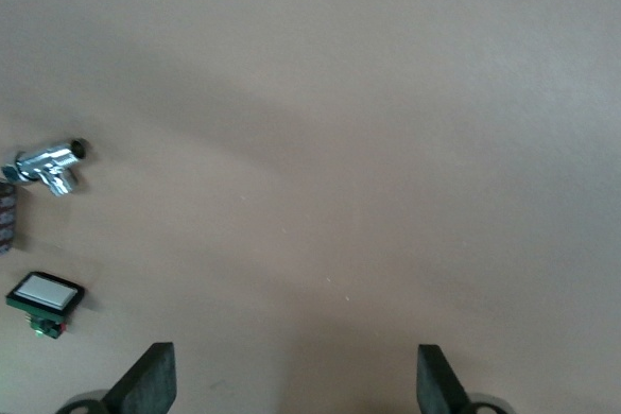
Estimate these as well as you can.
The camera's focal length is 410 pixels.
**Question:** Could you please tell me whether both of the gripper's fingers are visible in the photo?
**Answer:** Yes, both are visible.

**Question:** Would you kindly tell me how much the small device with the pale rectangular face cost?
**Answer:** Sorry, the photo can't show that.

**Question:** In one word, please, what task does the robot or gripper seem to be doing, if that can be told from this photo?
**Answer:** Unclear

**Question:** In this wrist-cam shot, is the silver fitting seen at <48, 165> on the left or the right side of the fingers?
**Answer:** left

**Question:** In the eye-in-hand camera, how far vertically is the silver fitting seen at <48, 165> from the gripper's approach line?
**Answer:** up 8.4 cm

